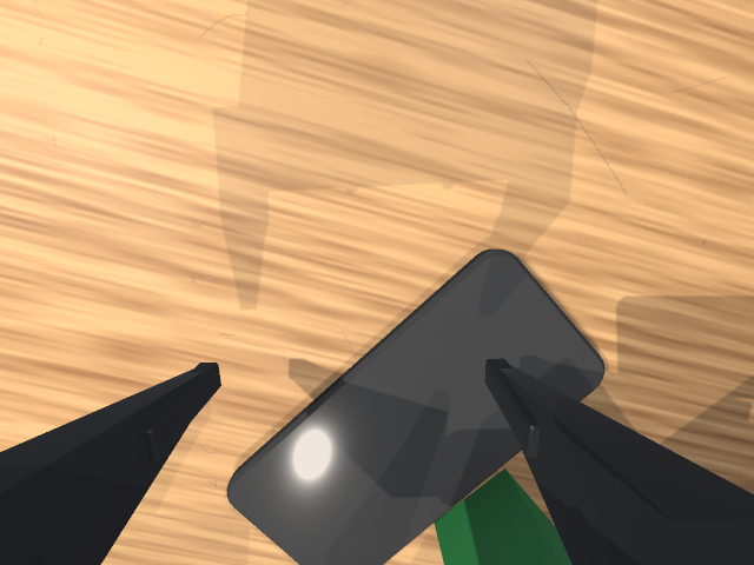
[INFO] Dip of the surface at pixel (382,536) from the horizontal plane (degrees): 0
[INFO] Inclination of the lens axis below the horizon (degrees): 81
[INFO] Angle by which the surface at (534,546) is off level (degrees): 90
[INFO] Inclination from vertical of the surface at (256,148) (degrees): 90
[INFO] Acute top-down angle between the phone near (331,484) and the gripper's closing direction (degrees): 41
